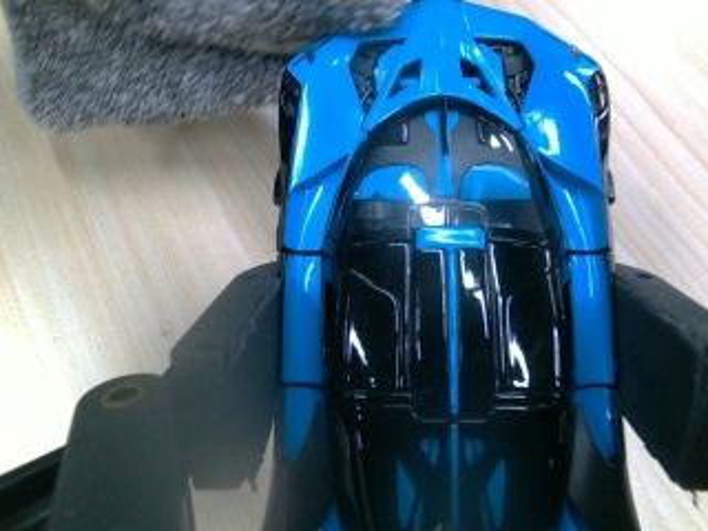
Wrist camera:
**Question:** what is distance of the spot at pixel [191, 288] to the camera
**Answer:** About 7.4 in from the camera.

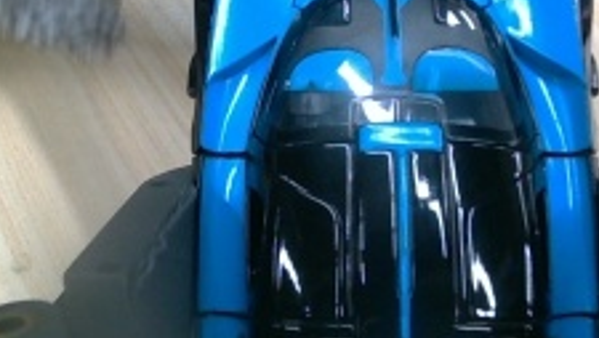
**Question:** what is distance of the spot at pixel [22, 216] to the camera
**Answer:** About 7.0 in from the camera.

